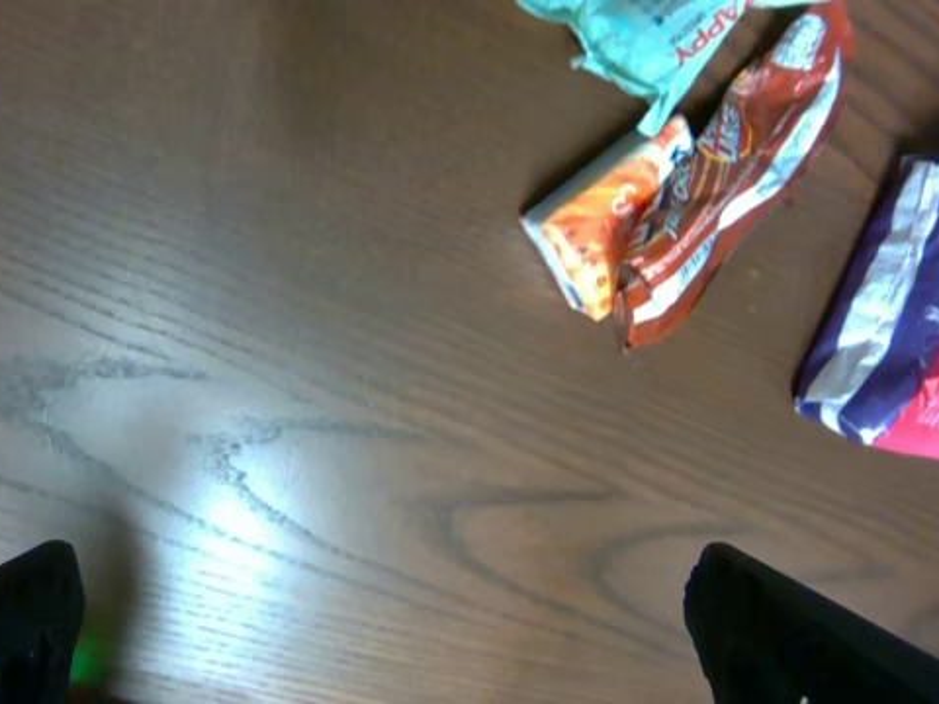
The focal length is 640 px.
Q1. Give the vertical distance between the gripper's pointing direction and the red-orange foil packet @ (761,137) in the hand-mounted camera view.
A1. up by 39 millimetres

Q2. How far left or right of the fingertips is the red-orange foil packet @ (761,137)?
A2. right by 152 millimetres

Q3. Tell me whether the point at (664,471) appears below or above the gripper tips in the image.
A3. above

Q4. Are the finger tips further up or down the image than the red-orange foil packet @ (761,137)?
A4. down

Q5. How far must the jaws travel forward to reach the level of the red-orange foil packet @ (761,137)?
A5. 194 millimetres

